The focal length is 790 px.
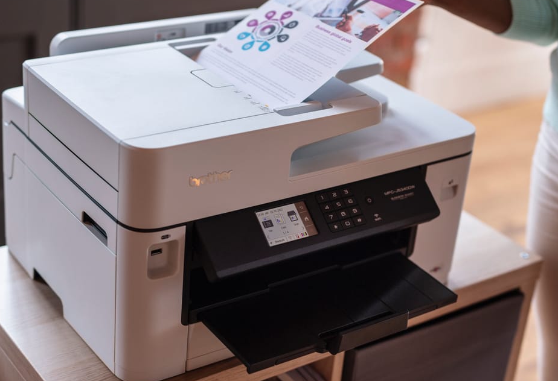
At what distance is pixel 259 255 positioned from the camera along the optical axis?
3.30 ft

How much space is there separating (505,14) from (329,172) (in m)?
0.58

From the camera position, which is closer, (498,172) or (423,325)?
(423,325)

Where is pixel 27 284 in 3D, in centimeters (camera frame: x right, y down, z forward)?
(-40, 15, 124)

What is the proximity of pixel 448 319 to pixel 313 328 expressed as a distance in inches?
14.9

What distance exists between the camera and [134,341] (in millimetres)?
1020

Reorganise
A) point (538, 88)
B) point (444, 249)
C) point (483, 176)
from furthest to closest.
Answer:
point (538, 88), point (483, 176), point (444, 249)

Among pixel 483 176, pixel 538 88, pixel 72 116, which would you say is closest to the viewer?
pixel 72 116

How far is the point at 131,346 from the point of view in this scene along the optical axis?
1.02 meters

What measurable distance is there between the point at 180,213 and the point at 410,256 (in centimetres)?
45

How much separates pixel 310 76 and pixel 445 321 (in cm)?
52

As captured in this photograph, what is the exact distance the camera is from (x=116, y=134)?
922mm

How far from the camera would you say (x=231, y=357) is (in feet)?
3.75

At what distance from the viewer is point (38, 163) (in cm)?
113

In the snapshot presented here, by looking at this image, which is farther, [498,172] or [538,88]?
[538,88]

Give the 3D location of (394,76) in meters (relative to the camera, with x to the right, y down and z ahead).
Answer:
(0.43, -0.43, 2.98)

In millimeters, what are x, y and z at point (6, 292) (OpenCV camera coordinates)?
(-425, 160, 1217)

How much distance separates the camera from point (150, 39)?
127 cm

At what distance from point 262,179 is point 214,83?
0.58 feet

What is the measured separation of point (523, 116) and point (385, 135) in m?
2.69

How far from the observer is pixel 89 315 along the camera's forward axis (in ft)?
3.55

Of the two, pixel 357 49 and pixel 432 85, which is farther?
pixel 432 85

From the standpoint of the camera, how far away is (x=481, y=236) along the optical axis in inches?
58.9
